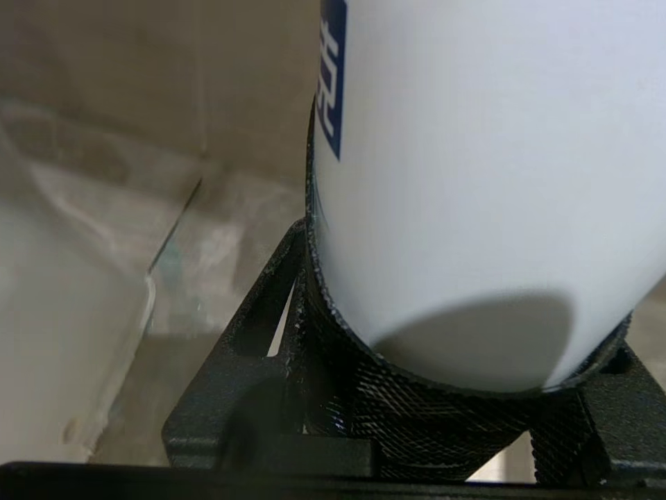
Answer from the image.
[request] Of the spot at pixel <138, 342> and the spot at pixel <60, 439>, which is a longer way from the camera?
(a) the spot at pixel <60, 439>
(b) the spot at pixel <138, 342>
[reply] b
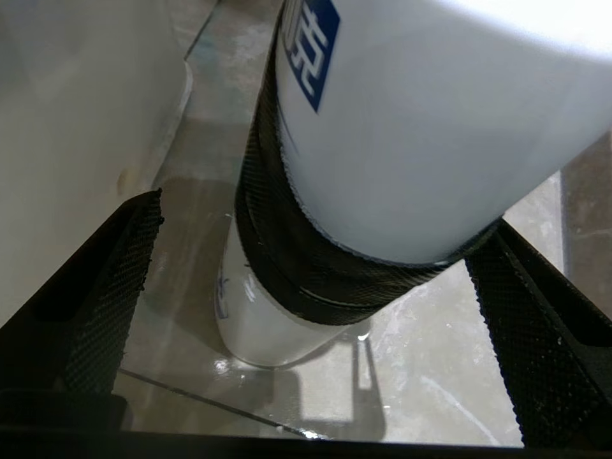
[request] Of the spot at pixel <249, 421> and the spot at pixel <604, 400>, which is a longer way from the camera?
(a) the spot at pixel <604, 400>
(b) the spot at pixel <249, 421>
[reply] b
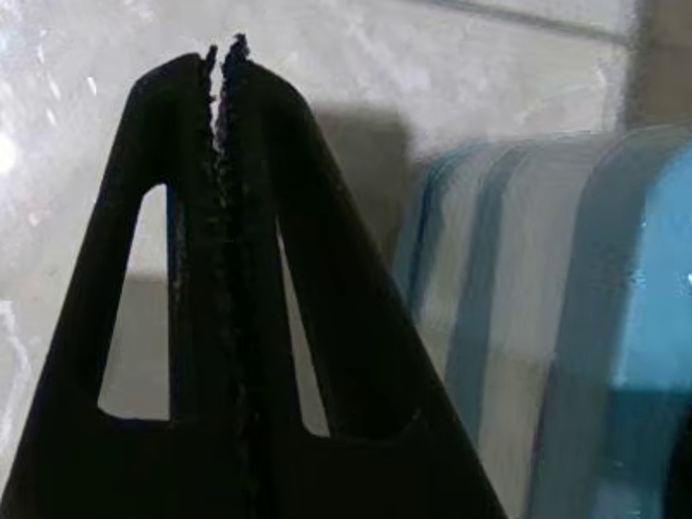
[request] Of the spot at pixel <60, 121> and the spot at pixel <641, 332>, which is a longer way from the camera?
(a) the spot at pixel <60, 121>
(b) the spot at pixel <641, 332>
[reply] a
